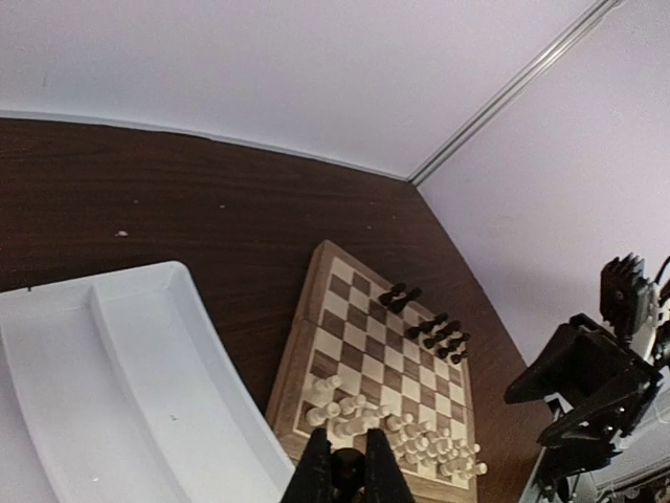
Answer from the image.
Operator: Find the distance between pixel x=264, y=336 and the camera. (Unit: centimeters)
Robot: It's 34.7 centimeters away.
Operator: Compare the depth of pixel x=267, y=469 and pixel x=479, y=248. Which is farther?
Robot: That would be pixel x=479, y=248.
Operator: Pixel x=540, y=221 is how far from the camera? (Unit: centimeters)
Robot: I'd say 75.8 centimeters.
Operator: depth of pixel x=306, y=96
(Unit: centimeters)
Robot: I'd estimate 53.9 centimeters.
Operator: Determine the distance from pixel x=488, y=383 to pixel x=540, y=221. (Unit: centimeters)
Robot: 42.2 centimeters or so.
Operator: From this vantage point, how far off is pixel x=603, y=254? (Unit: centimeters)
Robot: Looks like 65.5 centimeters.
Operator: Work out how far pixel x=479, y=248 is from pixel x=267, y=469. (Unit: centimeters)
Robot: Straight line: 76.5 centimeters.
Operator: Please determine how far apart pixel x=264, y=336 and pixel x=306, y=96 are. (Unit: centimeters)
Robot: That's roughly 39.8 centimeters.
